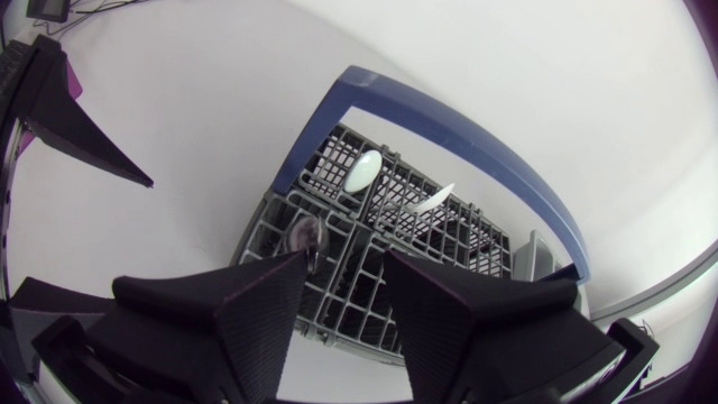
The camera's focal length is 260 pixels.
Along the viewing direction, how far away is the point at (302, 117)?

0.355 metres

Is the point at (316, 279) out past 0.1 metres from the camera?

Yes

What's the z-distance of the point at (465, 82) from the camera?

0.518 metres

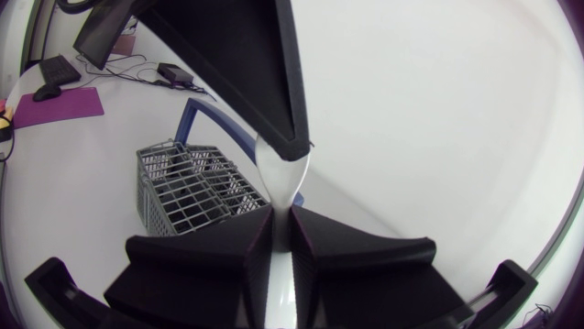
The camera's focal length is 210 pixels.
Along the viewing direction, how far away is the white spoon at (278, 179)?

0.100 metres

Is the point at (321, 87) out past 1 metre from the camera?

No

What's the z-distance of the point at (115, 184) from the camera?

0.287 metres

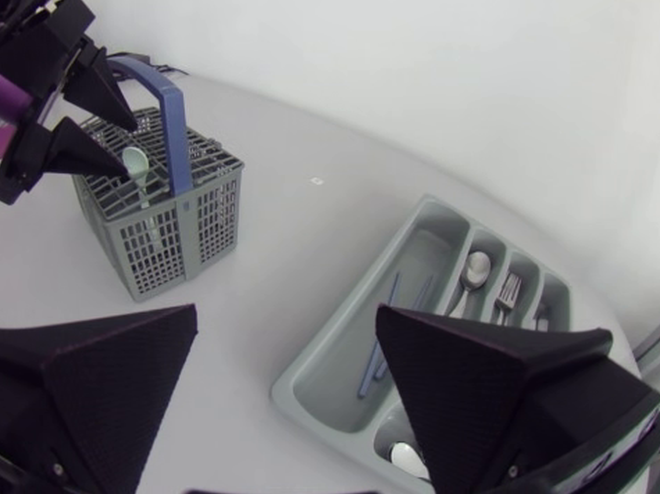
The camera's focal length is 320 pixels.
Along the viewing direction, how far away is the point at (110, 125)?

0.294 metres

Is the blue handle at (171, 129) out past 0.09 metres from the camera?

Yes

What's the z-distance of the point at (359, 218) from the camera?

0.470 metres

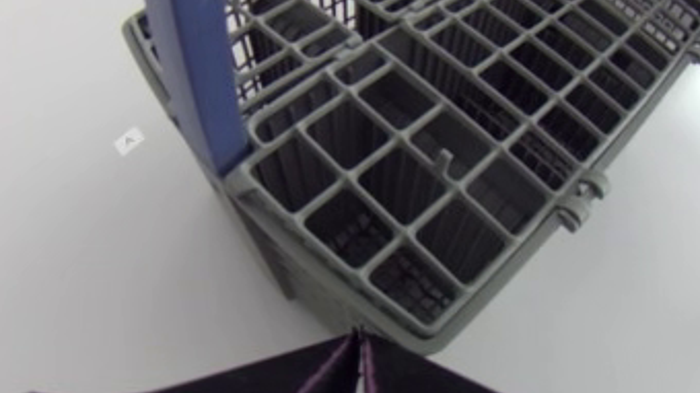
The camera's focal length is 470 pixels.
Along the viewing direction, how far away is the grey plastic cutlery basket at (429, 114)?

0.118 metres

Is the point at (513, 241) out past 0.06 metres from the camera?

Yes

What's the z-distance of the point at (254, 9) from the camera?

0.149 metres

